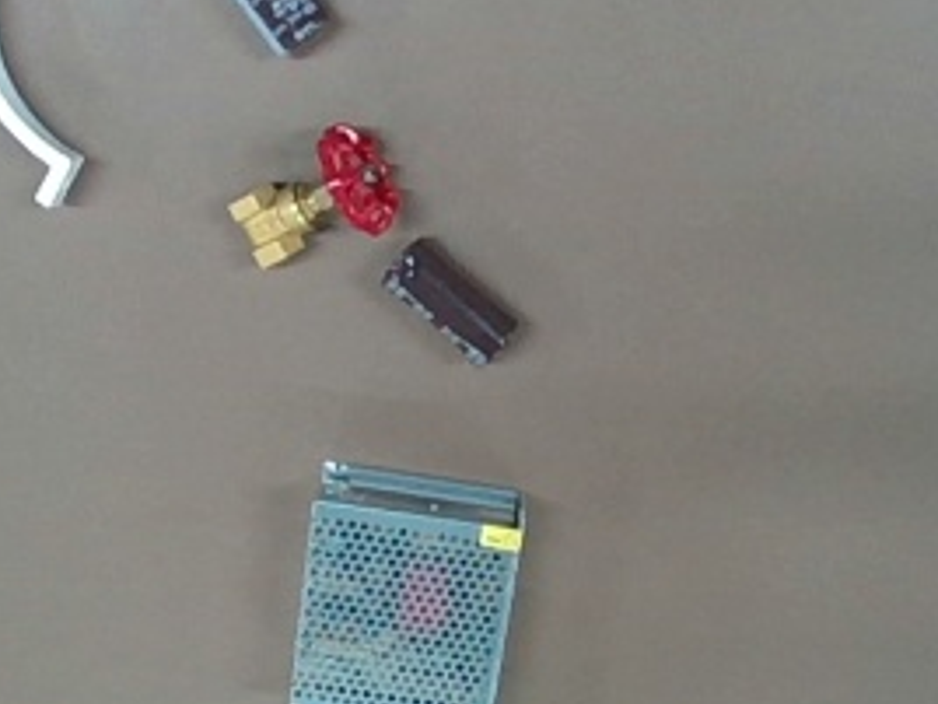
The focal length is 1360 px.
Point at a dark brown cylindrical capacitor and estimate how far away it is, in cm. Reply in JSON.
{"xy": [456, 302], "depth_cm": 62.7}
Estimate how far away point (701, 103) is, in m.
0.62
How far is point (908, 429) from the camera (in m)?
0.65
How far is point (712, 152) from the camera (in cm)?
62.3
